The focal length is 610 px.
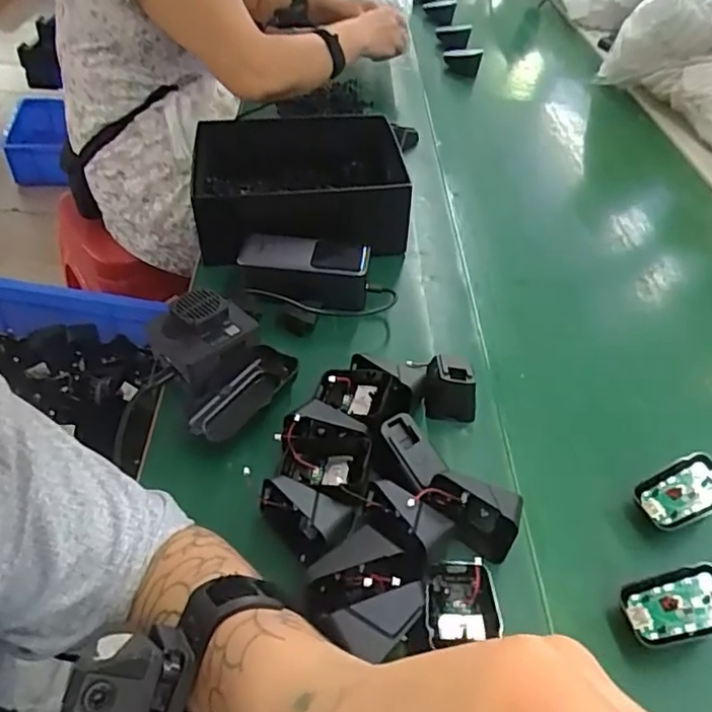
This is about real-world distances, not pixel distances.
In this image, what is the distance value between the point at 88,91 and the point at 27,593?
0.886 m

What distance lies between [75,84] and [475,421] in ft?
2.732

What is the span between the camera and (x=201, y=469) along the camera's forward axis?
0.506 metres

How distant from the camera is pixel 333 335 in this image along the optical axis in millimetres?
598

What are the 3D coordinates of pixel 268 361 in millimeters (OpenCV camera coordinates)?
(-80, 5, 553)

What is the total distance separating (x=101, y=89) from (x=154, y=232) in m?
0.229

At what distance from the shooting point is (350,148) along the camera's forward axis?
794mm

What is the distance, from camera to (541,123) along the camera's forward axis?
108.8 centimetres

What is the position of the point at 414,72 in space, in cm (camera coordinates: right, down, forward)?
(11.2, -54.3, 116.7)

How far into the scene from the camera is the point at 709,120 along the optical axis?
38.40 inches

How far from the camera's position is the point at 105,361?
87.0 centimetres

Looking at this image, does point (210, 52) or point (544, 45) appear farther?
point (544, 45)

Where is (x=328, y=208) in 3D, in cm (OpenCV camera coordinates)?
(-3.2, -16.8, 69.3)

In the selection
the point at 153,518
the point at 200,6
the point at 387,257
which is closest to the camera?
the point at 153,518

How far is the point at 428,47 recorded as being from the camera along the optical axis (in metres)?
1.293

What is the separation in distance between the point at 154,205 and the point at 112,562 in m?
0.827

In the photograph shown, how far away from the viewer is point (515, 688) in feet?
0.413

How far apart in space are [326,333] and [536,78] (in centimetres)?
96.6

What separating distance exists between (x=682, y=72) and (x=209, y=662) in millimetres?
1169

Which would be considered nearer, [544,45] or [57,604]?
[57,604]

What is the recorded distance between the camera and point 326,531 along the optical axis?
16.12 inches

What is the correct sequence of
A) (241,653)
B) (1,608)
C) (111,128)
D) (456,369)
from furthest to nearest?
(111,128)
(456,369)
(1,608)
(241,653)

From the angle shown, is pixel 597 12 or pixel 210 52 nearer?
pixel 210 52
